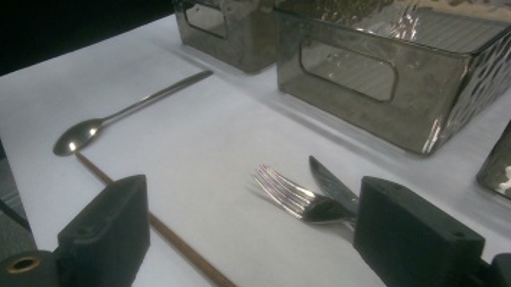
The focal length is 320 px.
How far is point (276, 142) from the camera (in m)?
0.256
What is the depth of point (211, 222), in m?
0.207
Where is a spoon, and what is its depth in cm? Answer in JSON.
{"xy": [78, 136], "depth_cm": 29.2}
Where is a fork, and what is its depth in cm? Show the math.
Location: (316, 208)
Endpoints: (254, 178), (343, 221)
Span in pixels = sqrt((343 - 254)^2 + (221 - 178)^2) = 99 px
True span: about 6.7 cm
Depth = focal length * true span / span in pixels = 320 * 6.7 / 99 = 21.7 cm
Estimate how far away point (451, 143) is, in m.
0.228
